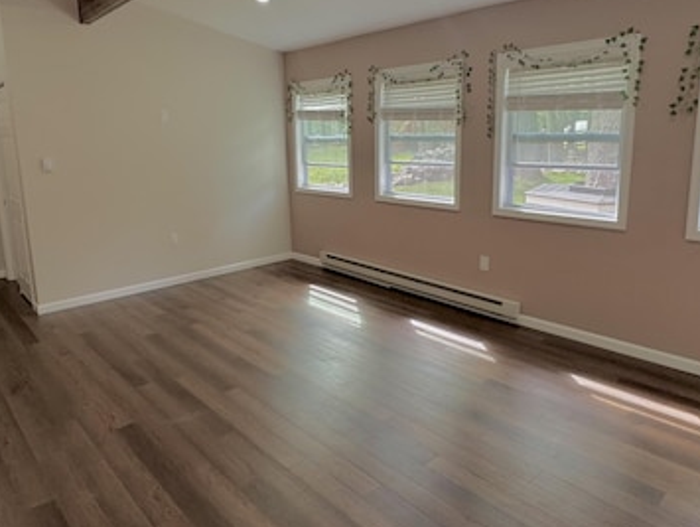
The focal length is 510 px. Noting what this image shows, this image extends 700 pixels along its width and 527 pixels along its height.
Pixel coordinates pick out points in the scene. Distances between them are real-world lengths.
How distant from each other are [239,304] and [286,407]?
1.79m

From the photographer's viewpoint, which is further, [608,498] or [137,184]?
[137,184]

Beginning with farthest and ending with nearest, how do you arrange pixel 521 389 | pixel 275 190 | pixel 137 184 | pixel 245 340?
pixel 275 190, pixel 137 184, pixel 245 340, pixel 521 389

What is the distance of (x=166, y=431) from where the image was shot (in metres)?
2.67

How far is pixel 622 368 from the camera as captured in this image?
11.1 ft

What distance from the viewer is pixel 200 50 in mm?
4844

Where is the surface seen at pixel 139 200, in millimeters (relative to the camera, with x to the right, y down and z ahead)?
(-2014, -618, 4718)

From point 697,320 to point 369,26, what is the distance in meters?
3.35

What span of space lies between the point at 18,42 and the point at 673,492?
502 centimetres

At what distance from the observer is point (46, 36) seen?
391 centimetres

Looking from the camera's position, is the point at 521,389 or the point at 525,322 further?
the point at 525,322

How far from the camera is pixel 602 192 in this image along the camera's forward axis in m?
3.55

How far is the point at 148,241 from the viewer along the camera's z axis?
16.0 feet

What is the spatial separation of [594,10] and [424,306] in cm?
250

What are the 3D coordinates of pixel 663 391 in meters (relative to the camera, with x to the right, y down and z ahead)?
(1.76, 0.70, 3.10)

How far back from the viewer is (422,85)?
440cm

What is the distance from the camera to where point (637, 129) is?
3256mm

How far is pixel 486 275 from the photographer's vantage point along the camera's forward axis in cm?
425

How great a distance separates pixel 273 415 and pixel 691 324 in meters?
2.55

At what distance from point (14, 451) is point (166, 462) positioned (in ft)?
2.59

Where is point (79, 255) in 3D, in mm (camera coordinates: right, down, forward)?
(-2420, -90, 4442)

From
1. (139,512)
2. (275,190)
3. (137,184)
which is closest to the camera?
(139,512)

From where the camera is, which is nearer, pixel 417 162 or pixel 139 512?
pixel 139 512
